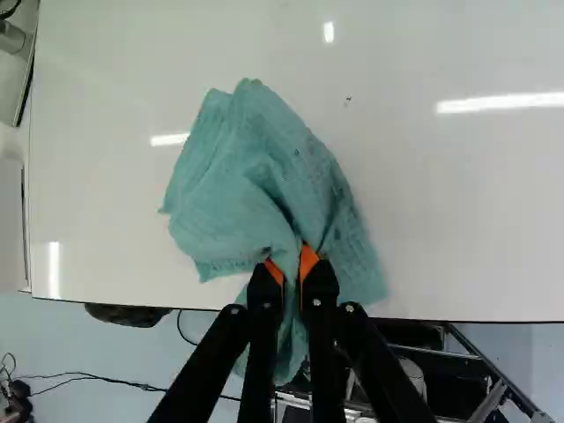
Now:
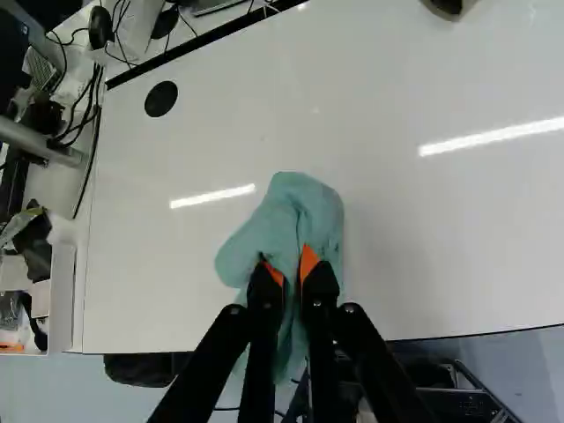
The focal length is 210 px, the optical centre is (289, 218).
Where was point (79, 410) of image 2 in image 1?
[67, 339]
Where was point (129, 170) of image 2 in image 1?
[78, 47]
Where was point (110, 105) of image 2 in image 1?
out of view
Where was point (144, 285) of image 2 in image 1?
[103, 217]
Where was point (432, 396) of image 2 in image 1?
[426, 356]
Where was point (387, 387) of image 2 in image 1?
on the gripper
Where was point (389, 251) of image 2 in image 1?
[485, 193]
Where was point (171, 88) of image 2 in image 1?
out of view
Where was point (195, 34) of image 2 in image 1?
out of view
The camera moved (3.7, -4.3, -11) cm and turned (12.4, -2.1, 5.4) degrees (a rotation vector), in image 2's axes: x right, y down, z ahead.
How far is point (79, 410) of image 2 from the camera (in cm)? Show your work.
Match in image 1: (67, 339)
Lens distortion: too large to triangulate
Depth by eye ≈ 132.2 cm
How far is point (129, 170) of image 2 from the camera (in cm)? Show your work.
Match in image 1: (78, 47)
Lens distortion: too large to triangulate
Depth by eye ≈ 44.6 cm
